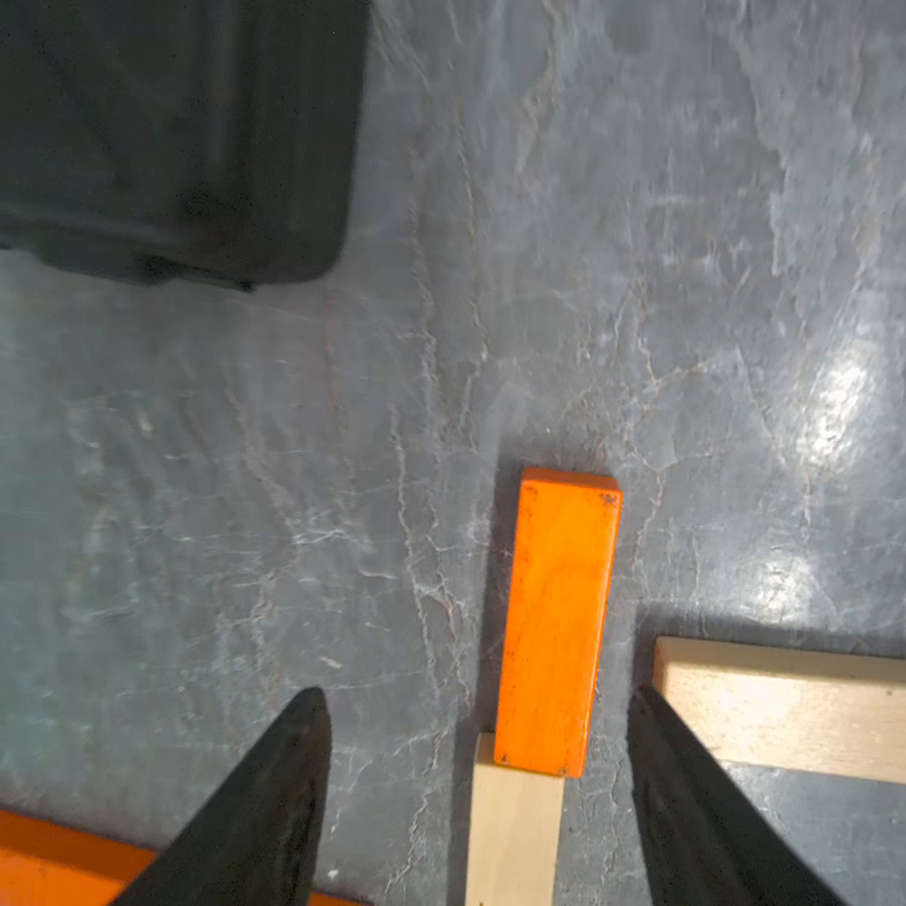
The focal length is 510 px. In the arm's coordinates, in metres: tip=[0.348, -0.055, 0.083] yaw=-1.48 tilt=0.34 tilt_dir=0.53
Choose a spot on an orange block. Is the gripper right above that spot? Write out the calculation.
Orange block: pixel (557, 619)
Where the gripper would land: (512, 586)
Error right in the picture ≈ 0.014 m
Error up in the picture ≈ -0.009 m
Picture right, in the arm's axes = (cos(yaw), sin(yaw)) = (cos(-1.48), sin(-1.48)) = (0.091, -0.996)
Picture up, in the arm's axes = (-sin(yaw), cos(yaw)) = (0.996, 0.091)
Move = error right × picture right + error up × picture up = 0.014 × (0.091, -0.996) + (-0.009) × (0.996, 0.091) = (-0.008, -0.015) m
Goal = tip + move = (0.348, -0.055) + (-0.008, -0.015) = (0.340, -0.070) m
Length of the move = √((-0.008)² + (-0.015)²) = 0.017 m
Lined up (within 0.02 m)? 0.017 < 0.02, so yes
